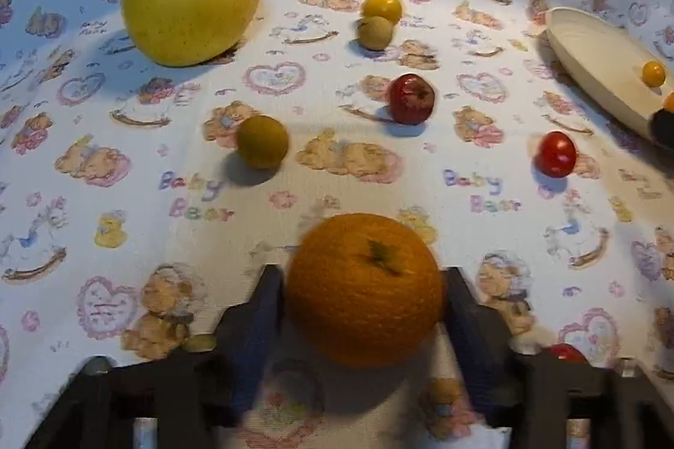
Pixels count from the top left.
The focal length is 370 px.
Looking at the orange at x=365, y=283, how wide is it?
It's about 4.4 cm across.

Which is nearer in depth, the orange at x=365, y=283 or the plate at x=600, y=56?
It looks like the orange is nearer.

